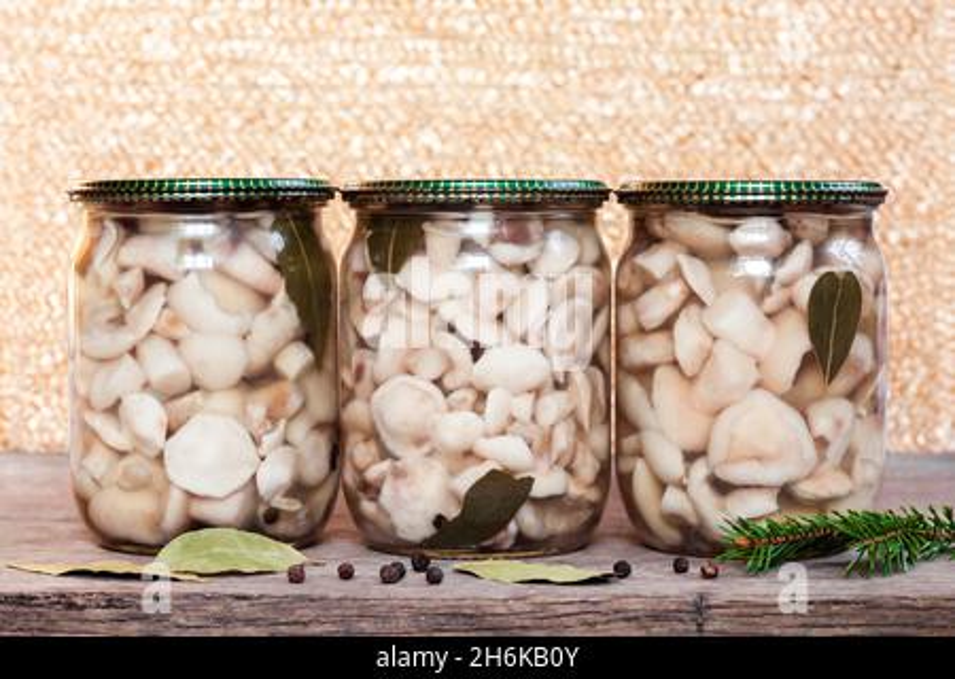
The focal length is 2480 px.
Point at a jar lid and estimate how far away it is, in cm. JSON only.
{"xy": [750, 192], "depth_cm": 80.2}
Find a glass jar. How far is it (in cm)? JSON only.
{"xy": [748, 355], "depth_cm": 80.5}
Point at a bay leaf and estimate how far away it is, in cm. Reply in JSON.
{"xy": [533, 571], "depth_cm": 78.4}
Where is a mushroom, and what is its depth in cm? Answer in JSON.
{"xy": [760, 442], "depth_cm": 80.5}
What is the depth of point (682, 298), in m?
0.814
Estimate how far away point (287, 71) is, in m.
1.019
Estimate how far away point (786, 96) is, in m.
1.021
